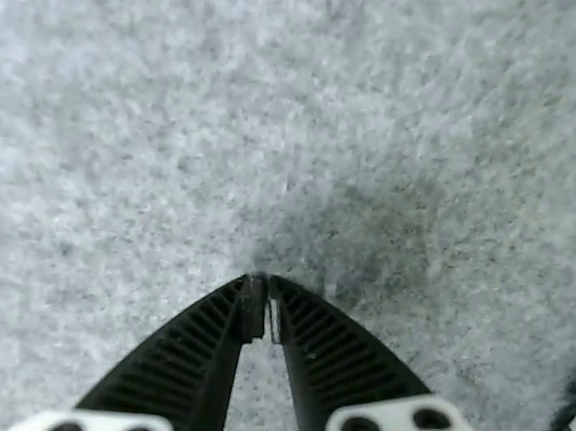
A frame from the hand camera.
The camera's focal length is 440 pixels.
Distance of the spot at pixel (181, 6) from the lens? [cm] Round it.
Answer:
9 centimeters
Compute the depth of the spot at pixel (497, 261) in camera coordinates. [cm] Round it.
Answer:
12 centimeters
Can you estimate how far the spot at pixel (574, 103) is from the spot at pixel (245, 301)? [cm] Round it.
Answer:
9 centimeters
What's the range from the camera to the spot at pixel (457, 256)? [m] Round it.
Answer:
0.12 meters
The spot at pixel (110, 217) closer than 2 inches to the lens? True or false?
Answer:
False
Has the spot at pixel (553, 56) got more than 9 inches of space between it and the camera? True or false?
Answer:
False
